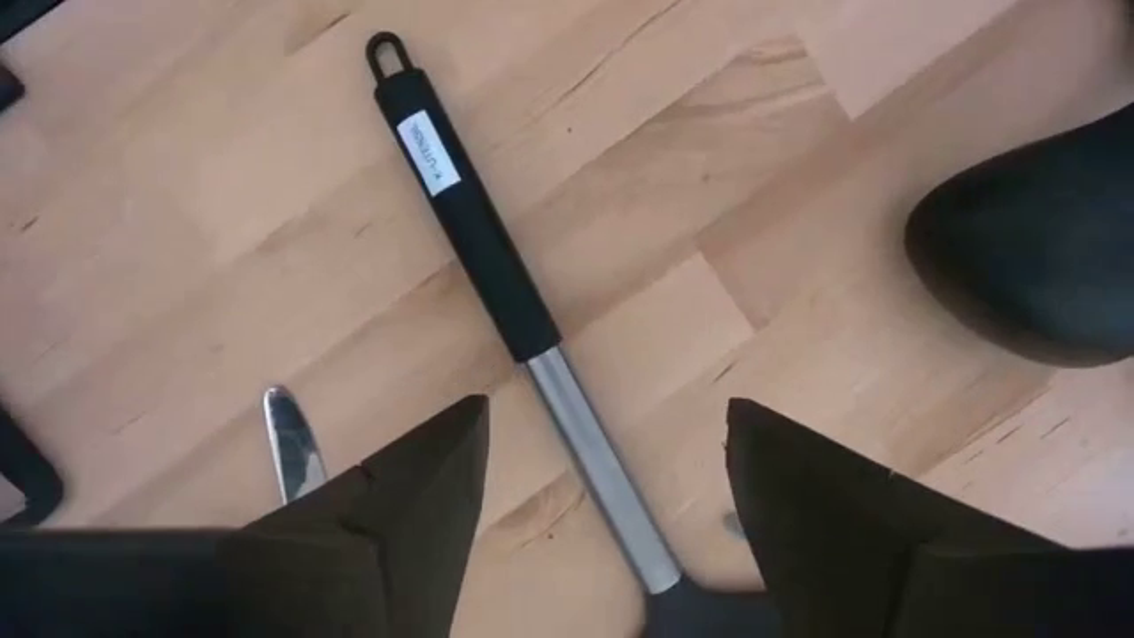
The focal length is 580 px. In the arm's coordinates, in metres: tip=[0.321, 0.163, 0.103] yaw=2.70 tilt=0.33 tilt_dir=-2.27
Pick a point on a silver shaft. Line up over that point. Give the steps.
Silver shaft: pixel (615, 495)
Spot straight below the gripper: (568, 362)
Error right in the picture ≈ 0.019 m
Error up in the picture ≈ -0.051 m
Picture right, in the arm's axes = (cos(yaw), sin(yaw)) = (cos(2.70), sin(2.70)) = (-0.904, 0.427)
Picture up, in the arm's axes = (-sin(yaw), cos(yaw)) = (-0.427, -0.904)
Move = error right × picture right + error up × picture up = 0.019 × (-0.904, 0.427) + (-0.051) × (-0.427, -0.904) = (0.005, 0.054) m
Goal = tip + move = (0.321, 0.163) + (0.005, 0.054) = (0.326, 0.217) m
Length of the move = √(0.005² + 0.054²) = 0.054 m
Lined up before the move (within 0.02 m)? 0.054 ≥ 0.02, so no
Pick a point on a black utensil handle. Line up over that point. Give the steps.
Black utensil handle: pixel (408, 98)
Spot straight below the gripper: (568, 362)
Error right in the picture ≈ -0.055 m
Error up in the picture ≈ 0.091 m
Picture right, in the arm's axes = (cos(yaw), sin(yaw)) = (cos(2.70), sin(2.70)) = (-0.904, 0.427)
Picture up, in the arm's axes = (-sin(yaw), cos(yaw)) = (-0.427, -0.904)
Move = error right × picture right + error up × picture up = -0.055 × (-0.904, 0.427) + 0.091 × (-0.427, -0.904) = (0.011, -0.106) m
Goal = tip + move = (0.321, 0.163) + (0.011, -0.106) = (0.332, 0.057) m
Length of the move = √(0.011² + (-0.106)²) = 0.107 m
Lined up before the move (within 0.02 m)? 0.107 ≥ 0.02, so no
